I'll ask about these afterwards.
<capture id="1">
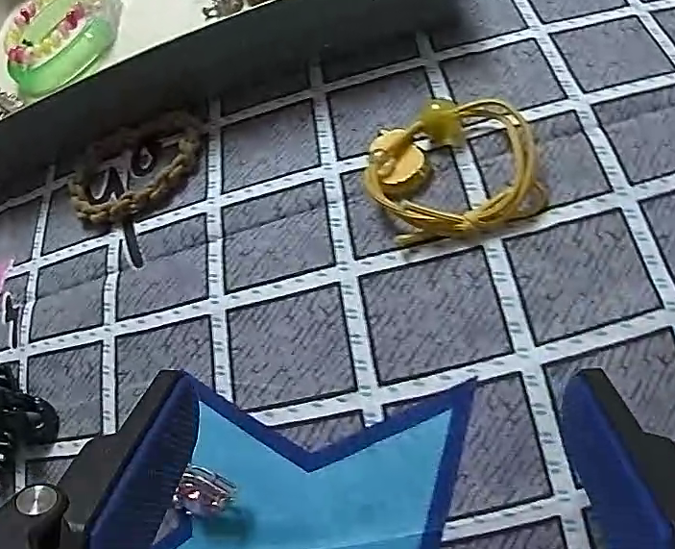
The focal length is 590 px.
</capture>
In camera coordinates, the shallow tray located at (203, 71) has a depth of 0.215m.
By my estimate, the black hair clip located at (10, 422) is 0.176m from the camera.
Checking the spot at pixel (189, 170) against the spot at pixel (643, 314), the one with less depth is the spot at pixel (643, 314).
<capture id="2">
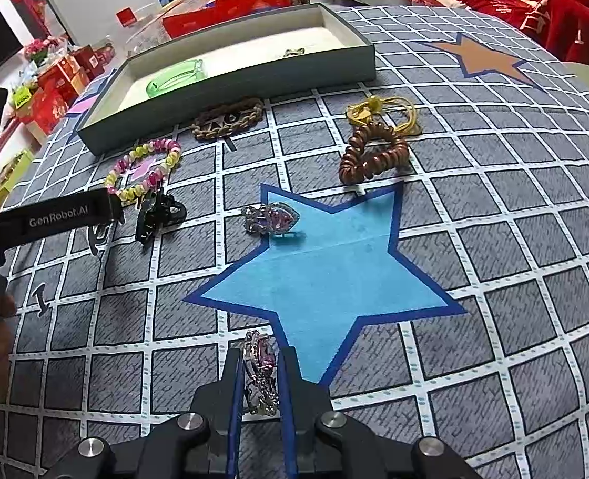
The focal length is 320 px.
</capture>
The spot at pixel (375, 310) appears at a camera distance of 0.146m.
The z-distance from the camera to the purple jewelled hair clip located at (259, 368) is 0.122m.
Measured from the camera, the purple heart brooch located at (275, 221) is 0.176m away.
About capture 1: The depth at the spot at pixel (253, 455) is 0.161m.
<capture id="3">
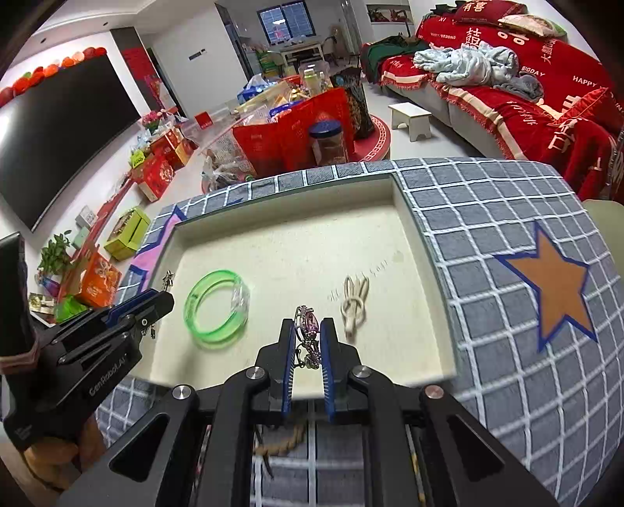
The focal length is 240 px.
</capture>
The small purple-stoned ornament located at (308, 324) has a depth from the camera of 0.122m.
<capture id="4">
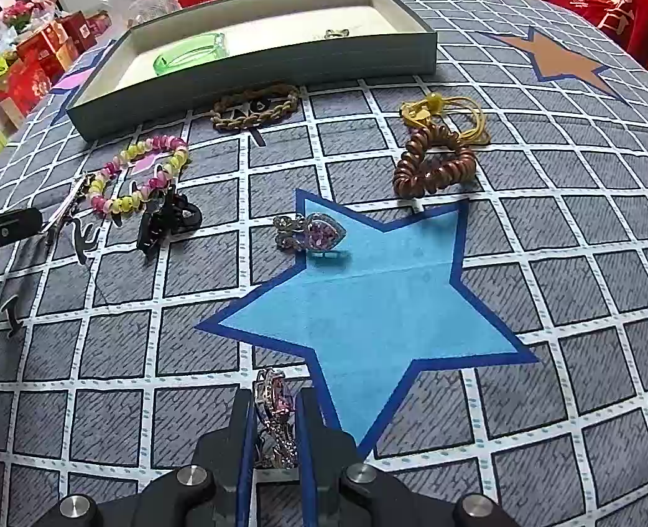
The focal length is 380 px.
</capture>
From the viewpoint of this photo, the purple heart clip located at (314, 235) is 0.169m away.
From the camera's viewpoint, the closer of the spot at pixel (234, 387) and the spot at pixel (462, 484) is the spot at pixel (462, 484).
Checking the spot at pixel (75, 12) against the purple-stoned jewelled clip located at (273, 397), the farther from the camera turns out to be the spot at pixel (75, 12).
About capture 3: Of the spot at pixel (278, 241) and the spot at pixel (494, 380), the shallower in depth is the spot at pixel (494, 380).
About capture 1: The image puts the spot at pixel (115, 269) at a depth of 0.207m.
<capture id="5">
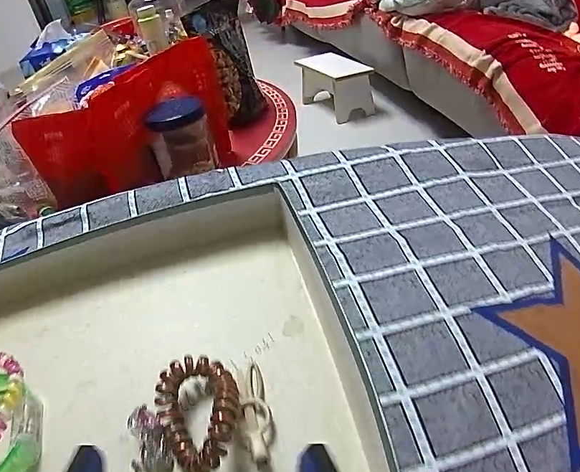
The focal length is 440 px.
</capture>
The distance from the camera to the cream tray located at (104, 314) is 0.254m.
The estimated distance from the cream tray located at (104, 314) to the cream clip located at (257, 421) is 0.126m.
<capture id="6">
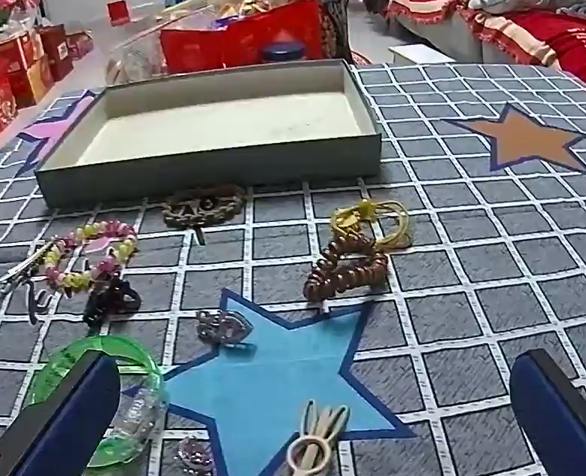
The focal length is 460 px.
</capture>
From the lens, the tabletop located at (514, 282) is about 0.260m away.
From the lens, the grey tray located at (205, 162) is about 0.348m away.
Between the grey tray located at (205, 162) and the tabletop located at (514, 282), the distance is 0.237m.
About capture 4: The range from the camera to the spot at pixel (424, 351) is 0.144m.
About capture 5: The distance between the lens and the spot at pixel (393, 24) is 1.319m.
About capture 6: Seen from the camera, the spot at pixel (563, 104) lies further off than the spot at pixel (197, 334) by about 0.221m.
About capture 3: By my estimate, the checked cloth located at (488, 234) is 0.199m from the camera.
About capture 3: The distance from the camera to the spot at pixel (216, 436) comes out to 0.047m.
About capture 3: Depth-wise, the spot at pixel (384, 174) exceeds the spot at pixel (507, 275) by 0.072m.
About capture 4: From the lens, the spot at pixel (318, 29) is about 0.331m away.
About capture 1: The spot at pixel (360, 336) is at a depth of 0.167m.
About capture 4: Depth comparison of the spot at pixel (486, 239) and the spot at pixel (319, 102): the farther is the spot at pixel (319, 102).
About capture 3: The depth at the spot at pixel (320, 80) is 0.774m.
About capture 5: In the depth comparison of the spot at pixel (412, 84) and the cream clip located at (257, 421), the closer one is the cream clip located at (257, 421).
